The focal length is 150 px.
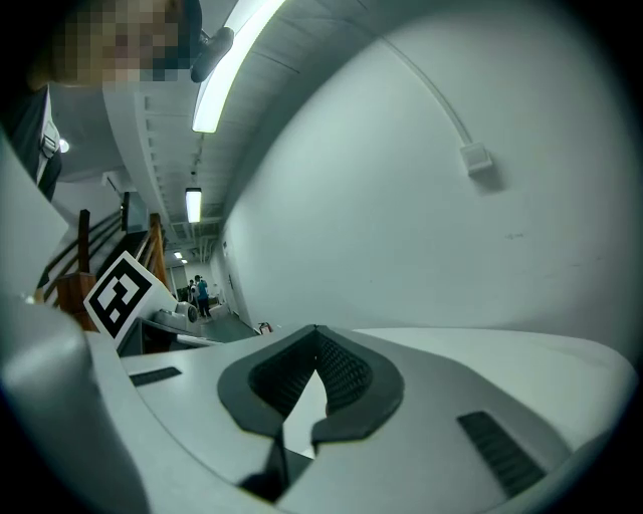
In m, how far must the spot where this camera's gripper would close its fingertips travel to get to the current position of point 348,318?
0.813

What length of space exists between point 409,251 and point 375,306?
31.7cm

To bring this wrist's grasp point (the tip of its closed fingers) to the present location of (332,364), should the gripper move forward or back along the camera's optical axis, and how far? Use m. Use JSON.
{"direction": "back", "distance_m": 0.021}

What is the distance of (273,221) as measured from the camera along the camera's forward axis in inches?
50.29

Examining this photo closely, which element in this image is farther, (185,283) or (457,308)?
(185,283)

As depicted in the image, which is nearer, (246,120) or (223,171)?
(246,120)

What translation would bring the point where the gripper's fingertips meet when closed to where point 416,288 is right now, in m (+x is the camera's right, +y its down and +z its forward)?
(0.398, 0.092, 0.440)

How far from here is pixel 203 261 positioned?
4323mm

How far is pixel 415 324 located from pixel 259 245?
1529 mm

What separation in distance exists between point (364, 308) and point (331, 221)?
49.8 cm

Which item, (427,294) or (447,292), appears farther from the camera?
(427,294)

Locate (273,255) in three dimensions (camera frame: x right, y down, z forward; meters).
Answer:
(-0.429, 0.023, 1.378)

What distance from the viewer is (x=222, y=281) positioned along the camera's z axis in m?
4.058

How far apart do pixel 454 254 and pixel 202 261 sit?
19.084ft

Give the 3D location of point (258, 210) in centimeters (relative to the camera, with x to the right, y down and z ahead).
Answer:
(-63.4, -44.4, 148.3)

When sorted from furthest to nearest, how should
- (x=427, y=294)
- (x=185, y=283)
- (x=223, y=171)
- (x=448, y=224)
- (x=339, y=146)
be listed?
1. (x=185, y=283)
2. (x=223, y=171)
3. (x=339, y=146)
4. (x=427, y=294)
5. (x=448, y=224)

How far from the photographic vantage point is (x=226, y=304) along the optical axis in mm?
4339

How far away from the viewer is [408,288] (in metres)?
0.570

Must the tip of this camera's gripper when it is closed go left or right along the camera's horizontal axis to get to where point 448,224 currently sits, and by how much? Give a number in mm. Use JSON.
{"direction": "right", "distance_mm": 454}

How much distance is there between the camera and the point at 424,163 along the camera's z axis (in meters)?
0.444

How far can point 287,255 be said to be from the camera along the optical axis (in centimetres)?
119.5

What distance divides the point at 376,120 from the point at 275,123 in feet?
3.272

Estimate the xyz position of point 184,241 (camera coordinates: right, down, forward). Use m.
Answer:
(-3.807, -0.325, 3.432)

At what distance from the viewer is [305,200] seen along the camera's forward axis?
93.7 centimetres

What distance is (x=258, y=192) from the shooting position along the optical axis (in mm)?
1431

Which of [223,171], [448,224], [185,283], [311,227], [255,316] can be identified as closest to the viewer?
[448,224]

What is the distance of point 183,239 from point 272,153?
3980 mm
